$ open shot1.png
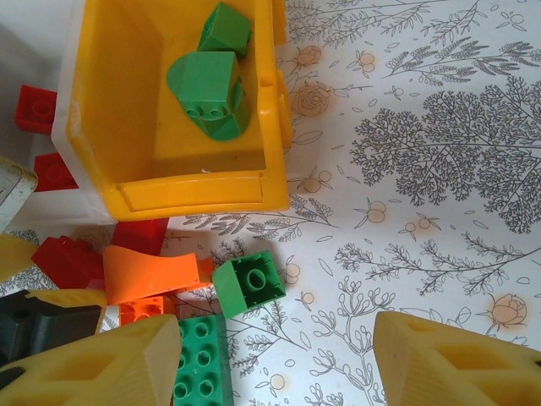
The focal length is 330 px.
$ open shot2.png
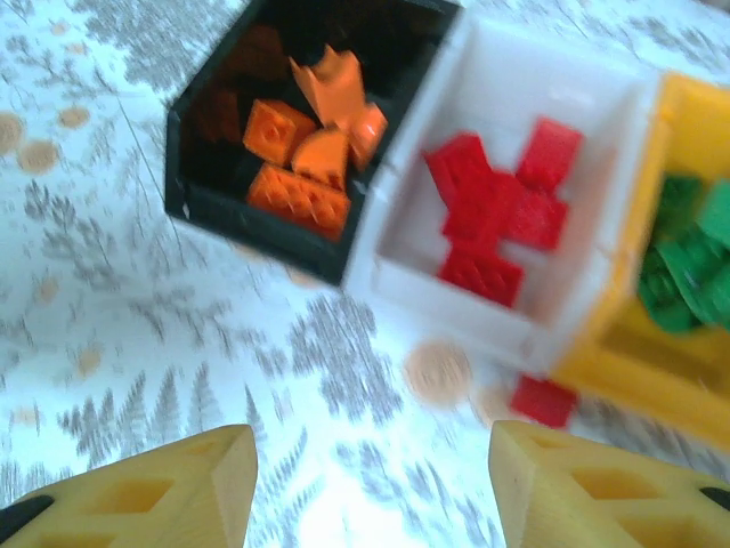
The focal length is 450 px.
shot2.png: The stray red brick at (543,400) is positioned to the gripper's right.
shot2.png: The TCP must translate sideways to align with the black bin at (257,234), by 0.065 m left.
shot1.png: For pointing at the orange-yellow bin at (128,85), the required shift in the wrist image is up.
